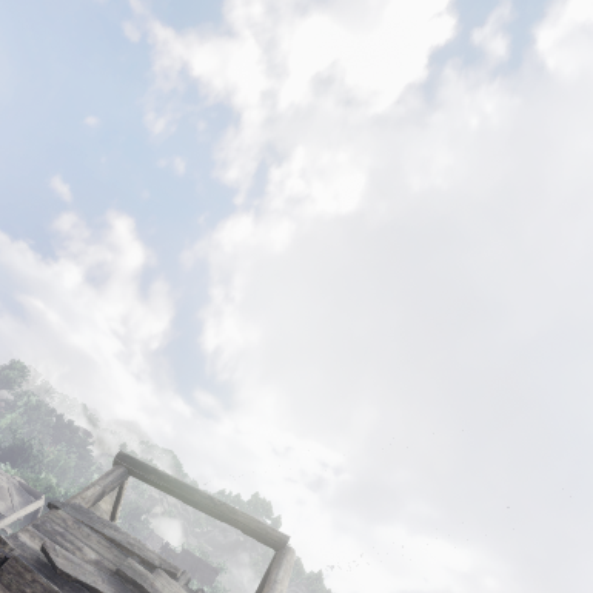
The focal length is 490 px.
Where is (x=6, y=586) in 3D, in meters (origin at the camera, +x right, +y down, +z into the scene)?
(-4.55, 4.49, 8.10)

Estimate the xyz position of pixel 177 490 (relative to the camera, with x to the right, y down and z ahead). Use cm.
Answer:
(-312, 500, 1329)

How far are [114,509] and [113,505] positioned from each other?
5.5 inches

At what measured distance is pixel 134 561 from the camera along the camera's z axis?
960cm

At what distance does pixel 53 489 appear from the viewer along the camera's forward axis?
129ft

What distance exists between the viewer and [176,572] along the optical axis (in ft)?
33.5

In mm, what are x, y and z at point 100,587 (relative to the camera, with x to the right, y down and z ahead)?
(-3306, 4852, 8698)

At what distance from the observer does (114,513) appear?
1403 cm

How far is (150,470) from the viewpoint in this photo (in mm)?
13518

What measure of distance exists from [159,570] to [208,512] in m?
3.22

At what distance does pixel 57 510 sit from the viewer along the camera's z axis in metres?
10.3

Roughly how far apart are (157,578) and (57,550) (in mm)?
1954

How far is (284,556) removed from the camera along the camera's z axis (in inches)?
483

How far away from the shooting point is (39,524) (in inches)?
376

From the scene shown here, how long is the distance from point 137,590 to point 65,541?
5.33ft

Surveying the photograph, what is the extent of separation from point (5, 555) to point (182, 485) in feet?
17.4

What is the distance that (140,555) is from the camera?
33.1ft
